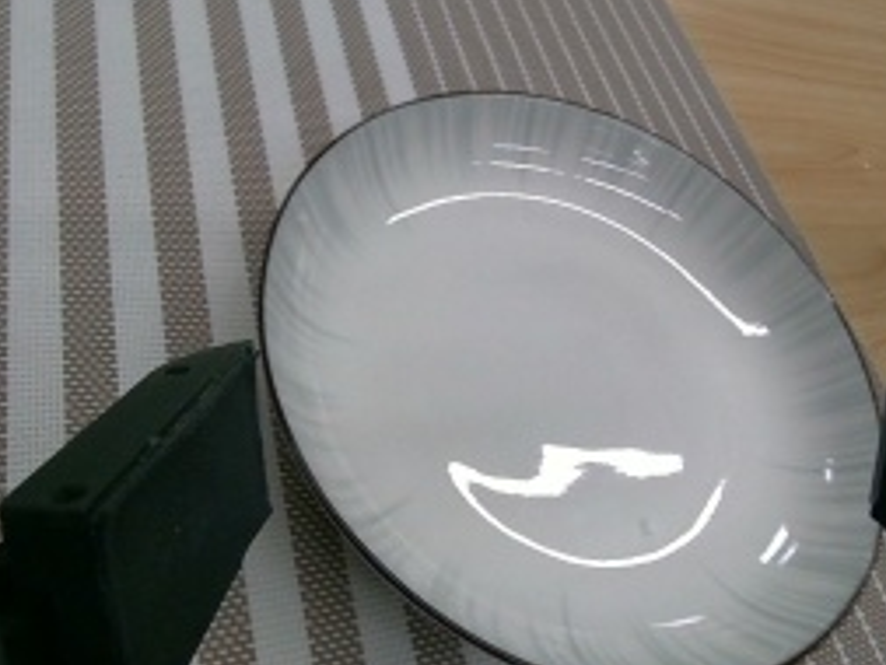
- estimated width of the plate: 17.1 centimetres.
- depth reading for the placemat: 23.3 centimetres.
